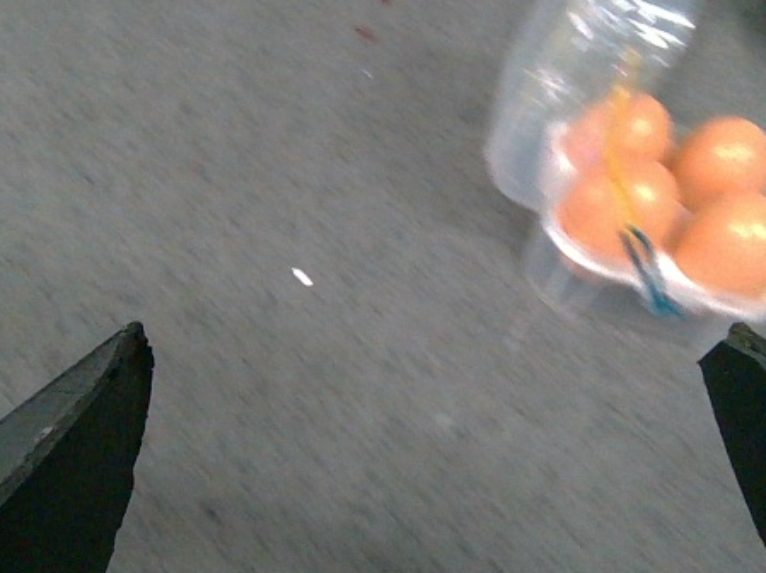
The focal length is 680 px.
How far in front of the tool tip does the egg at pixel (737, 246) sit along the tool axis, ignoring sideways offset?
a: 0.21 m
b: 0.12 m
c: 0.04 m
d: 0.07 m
b
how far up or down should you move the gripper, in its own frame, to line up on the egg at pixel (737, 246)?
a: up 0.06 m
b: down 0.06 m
b
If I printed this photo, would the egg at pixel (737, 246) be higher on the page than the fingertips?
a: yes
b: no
a
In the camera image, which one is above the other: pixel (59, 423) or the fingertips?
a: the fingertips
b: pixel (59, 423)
a
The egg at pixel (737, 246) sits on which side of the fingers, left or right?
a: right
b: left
a
